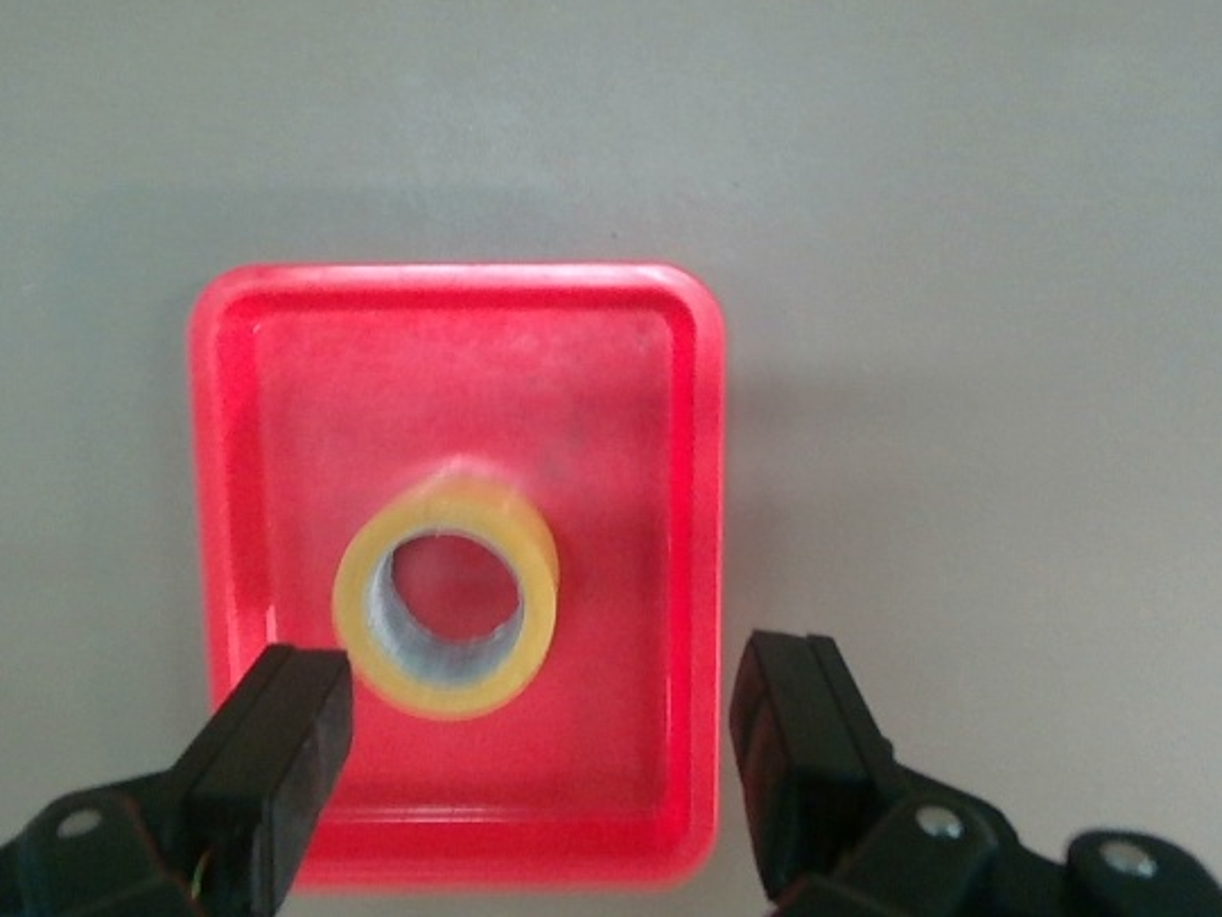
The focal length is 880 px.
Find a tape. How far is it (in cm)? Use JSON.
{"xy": [425, 674], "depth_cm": 44.0}
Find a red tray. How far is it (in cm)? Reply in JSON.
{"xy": [344, 380], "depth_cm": 46.0}
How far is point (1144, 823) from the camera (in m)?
0.495
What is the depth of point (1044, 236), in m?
0.453
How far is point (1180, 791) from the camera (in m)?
0.493
